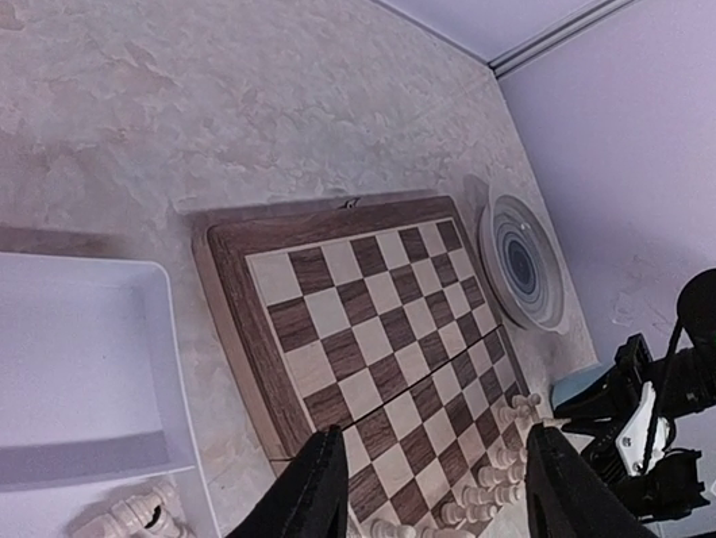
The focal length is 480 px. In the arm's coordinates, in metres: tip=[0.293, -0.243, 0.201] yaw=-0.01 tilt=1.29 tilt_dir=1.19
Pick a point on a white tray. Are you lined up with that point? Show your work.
White tray: at (93, 422)
Going straight down, the gripper lands at: (150, 465)
Offset right in the image ≈ -0.033 m
Offset up in the image ≈ 0.014 m
Image right, in the arm's axes = (cos(yaw), sin(yaw)) = (cos(-0.01), sin(-0.01)) = (1.000, -0.010)
Image up, in the arm's axes = (-sin(yaw), cos(yaw)) = (0.010, 1.000)
Move = offset right × image right + offset up × image up = -0.033 × (1.000, -0.010) + 0.014 × (0.010, 1.000) = (-0.033, 0.014) m
Target = tip + move = (0.293, -0.243) + (-0.033, 0.014) = (0.260, -0.229) m
Length of the move = √((-0.033)² + 0.014²) = 0.036 m
Lined up (within 0.02 m)? 0.036 ≥ 0.02, so no
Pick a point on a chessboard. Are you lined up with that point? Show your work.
Chessboard: at (361, 327)
Going straight down, the gripper lands at: (150, 465)
Offset right in the image ≈ 0.122 m
Offset up in the image ≈ 0.120 m
Image right, in the arm's axes = (cos(yaw), sin(yaw)) = (cos(-0.01), sin(-0.01)) = (1.000, -0.010)
Image up, in the arm's axes = (-sin(yaw), cos(yaw)) = (0.010, 1.000)
Move = offset right × image right + offset up × image up = 0.122 × (1.000, -0.010) + 0.120 × (0.010, 1.000) = (0.123, 0.119) m
Target = tip + move = (0.293, -0.243) + (0.123, 0.119) = (0.416, -0.124) m
Length of the move = √(0.123² + 0.119²) = 0.171 m
Lined up (within 0.02 m)? 0.171 ≥ 0.02, so no
